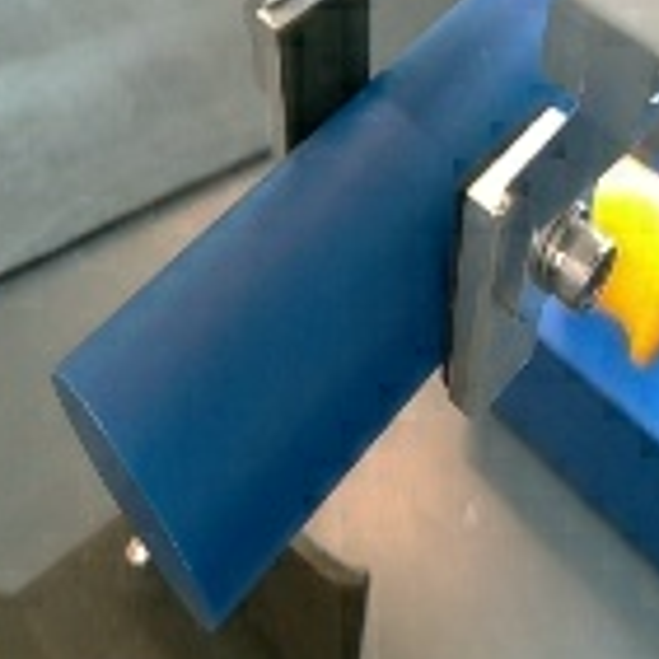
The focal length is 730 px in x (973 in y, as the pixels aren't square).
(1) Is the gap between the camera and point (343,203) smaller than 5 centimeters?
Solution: no
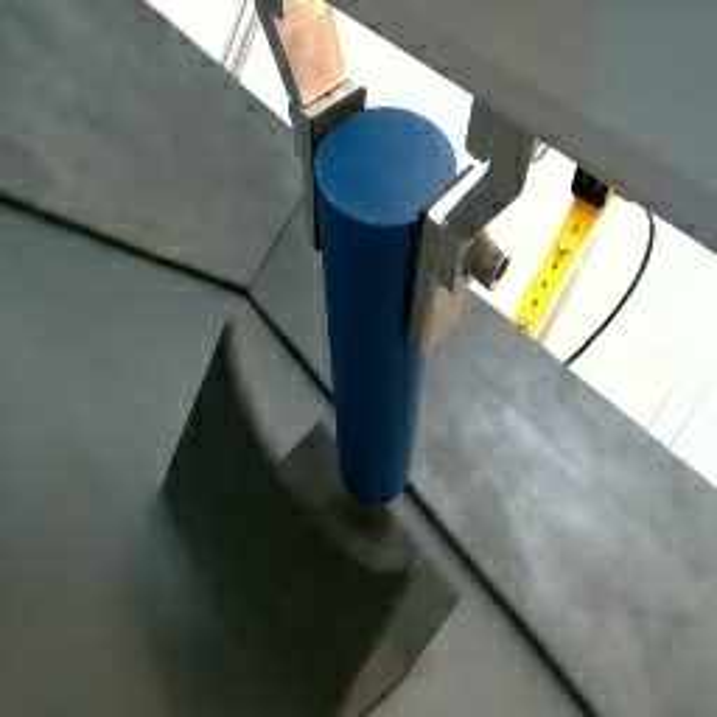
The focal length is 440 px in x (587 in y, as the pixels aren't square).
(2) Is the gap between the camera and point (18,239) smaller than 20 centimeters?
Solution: no
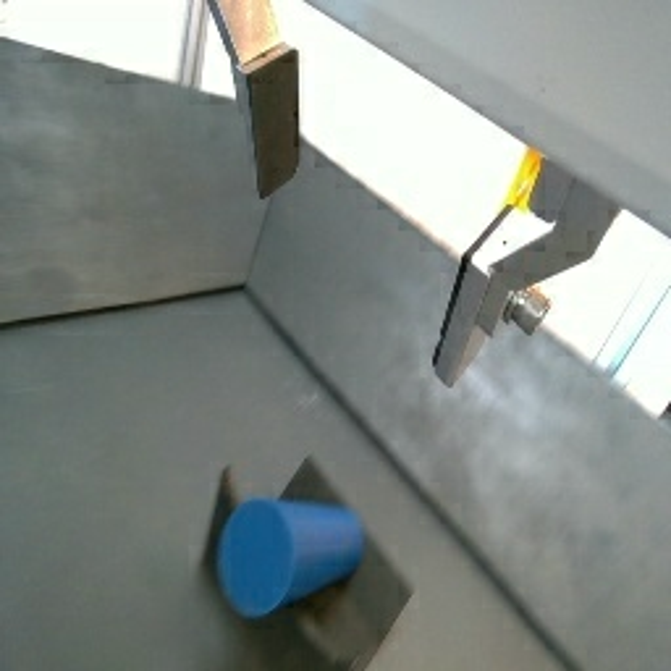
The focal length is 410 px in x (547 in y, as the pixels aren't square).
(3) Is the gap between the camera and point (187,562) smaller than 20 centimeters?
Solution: no
